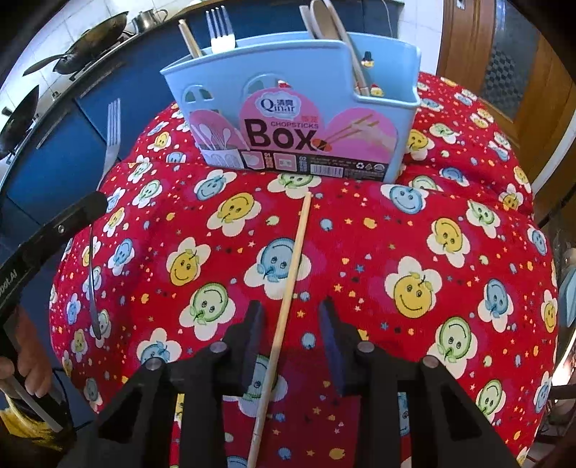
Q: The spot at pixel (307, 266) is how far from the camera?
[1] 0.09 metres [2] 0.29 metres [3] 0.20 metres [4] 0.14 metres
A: 4
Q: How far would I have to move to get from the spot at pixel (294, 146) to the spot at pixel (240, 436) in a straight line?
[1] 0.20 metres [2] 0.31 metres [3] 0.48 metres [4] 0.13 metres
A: 1
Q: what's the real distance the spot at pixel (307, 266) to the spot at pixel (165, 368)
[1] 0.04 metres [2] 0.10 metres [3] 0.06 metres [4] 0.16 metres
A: 2
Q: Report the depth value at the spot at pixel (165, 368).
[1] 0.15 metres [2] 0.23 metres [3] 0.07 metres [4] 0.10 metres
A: 3
